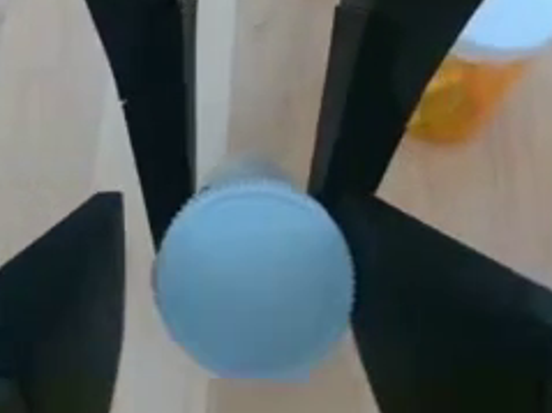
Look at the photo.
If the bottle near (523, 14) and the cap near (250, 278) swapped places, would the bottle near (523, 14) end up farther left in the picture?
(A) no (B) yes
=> B
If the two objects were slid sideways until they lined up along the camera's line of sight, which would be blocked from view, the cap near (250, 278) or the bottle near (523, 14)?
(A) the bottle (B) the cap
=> A
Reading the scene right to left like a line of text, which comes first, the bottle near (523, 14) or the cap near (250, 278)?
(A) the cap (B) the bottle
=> B
